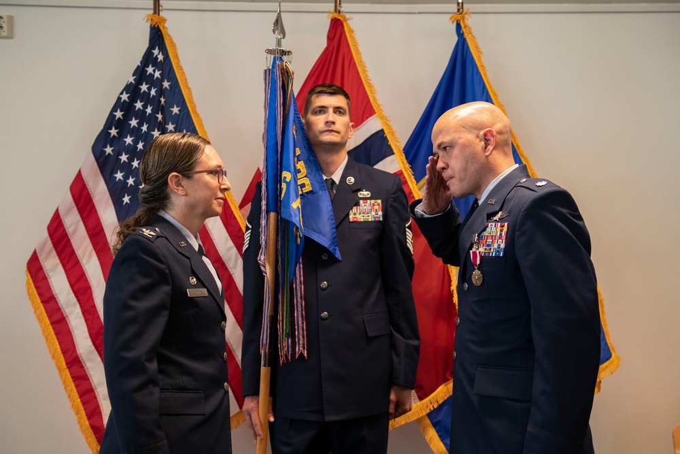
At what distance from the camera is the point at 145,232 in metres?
1.59

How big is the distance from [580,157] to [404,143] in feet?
3.02

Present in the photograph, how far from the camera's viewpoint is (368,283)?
7.39 ft

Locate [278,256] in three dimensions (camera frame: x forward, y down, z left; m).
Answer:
(2.20, 0.11, 0.23)

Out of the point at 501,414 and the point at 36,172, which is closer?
the point at 501,414

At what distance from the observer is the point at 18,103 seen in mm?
2891

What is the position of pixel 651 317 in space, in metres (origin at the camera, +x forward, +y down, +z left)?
(2.97, 0.46, -1.58)

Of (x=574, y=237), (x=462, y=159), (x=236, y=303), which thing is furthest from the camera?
(x=236, y=303)

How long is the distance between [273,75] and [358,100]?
646mm

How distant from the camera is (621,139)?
9.97 feet

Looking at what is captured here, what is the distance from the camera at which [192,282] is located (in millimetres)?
1643

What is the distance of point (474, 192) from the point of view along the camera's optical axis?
71.1 inches

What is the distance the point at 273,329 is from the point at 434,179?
0.85 meters

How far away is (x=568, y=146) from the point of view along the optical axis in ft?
9.96

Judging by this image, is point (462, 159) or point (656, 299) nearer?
point (462, 159)

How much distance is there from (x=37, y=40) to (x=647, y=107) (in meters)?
3.13

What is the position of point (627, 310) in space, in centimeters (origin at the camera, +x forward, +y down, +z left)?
(298, 42, -147)

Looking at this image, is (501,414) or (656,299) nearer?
(501,414)

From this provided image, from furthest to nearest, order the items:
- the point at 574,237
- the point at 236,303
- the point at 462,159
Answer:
the point at 236,303 → the point at 462,159 → the point at 574,237

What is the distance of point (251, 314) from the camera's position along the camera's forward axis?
2266 millimetres

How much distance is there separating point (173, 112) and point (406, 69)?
3.95ft

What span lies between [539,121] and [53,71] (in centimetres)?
248

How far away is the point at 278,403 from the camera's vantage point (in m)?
2.20
